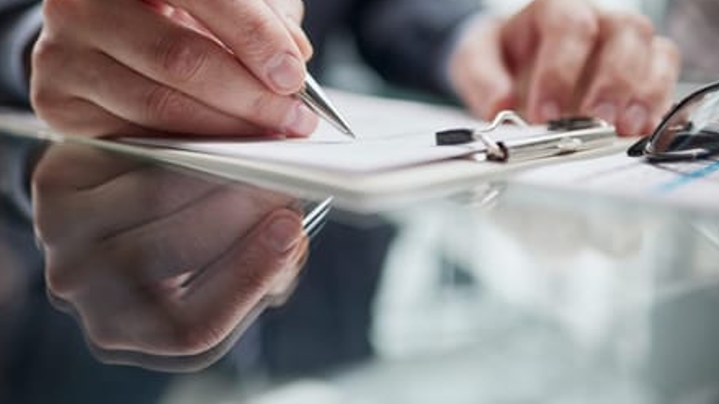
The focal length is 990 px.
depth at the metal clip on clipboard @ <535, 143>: 39.3 cm
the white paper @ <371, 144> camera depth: 40.3 cm
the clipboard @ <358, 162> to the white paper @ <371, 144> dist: 4.7 cm
